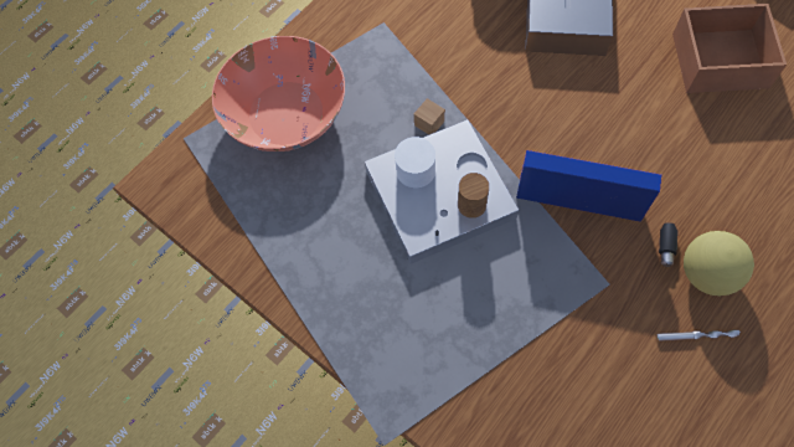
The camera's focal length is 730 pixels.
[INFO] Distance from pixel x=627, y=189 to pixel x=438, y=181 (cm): 20 cm
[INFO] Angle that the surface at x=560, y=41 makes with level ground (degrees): 90°
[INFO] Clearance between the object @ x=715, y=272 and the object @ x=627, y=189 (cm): 5 cm
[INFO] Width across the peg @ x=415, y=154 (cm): 4 cm
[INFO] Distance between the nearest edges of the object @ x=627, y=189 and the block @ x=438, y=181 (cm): 1 cm
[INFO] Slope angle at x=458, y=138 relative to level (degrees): 0°
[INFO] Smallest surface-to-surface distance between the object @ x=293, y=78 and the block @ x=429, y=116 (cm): 8 cm
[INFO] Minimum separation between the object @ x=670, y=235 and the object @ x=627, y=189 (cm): 2 cm
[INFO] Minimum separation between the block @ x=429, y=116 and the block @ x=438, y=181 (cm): 1 cm
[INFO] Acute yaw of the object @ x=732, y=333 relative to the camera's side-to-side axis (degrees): 2°
